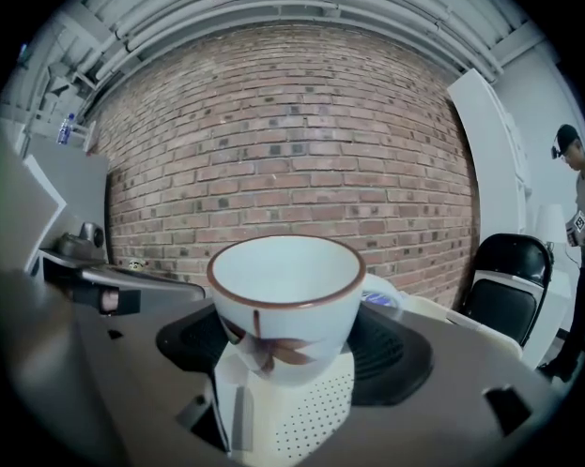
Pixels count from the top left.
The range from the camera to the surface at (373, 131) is 45.2 cm.
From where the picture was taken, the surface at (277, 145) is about 45.7 cm away.
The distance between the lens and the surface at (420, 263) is 49.9 cm.
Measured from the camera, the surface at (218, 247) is 48.4 cm away.
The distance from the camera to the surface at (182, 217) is 47.3 cm.
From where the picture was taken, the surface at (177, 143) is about 44.6 cm away.
